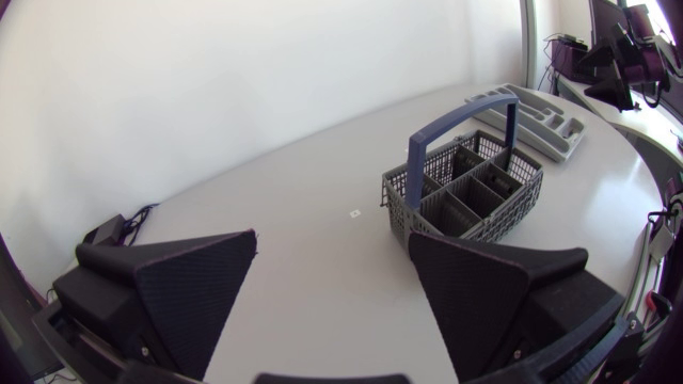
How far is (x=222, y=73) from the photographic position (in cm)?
57.3

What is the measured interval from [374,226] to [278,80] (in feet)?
1.59

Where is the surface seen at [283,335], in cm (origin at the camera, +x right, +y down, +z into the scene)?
(-6.9, 23.1, 28.6)

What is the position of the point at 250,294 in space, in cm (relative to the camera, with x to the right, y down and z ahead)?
(-13.5, 20.2, 35.2)

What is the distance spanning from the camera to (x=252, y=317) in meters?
0.32

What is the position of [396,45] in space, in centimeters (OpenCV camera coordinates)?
(22.2, -43.9, 72.2)

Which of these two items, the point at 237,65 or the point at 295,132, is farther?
the point at 295,132

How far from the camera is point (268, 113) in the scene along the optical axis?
68.3 centimetres

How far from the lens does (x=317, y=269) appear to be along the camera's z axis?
0.37 metres

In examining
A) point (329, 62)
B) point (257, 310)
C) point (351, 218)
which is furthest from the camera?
point (329, 62)

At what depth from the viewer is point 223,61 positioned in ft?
1.83

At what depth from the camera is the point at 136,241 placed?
521 millimetres

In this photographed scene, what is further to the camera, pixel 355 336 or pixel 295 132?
pixel 295 132

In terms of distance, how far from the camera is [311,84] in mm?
690

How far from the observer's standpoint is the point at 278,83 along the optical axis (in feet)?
2.14

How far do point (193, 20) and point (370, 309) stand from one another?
2.438 feet

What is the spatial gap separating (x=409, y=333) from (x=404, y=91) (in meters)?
0.79

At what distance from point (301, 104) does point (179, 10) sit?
18.39 inches

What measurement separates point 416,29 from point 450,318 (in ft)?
2.96

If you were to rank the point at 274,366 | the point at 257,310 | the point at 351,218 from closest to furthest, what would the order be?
the point at 274,366
the point at 257,310
the point at 351,218

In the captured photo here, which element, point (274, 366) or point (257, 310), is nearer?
point (274, 366)

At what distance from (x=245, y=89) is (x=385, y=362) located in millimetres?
688

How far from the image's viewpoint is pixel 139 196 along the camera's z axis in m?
0.62
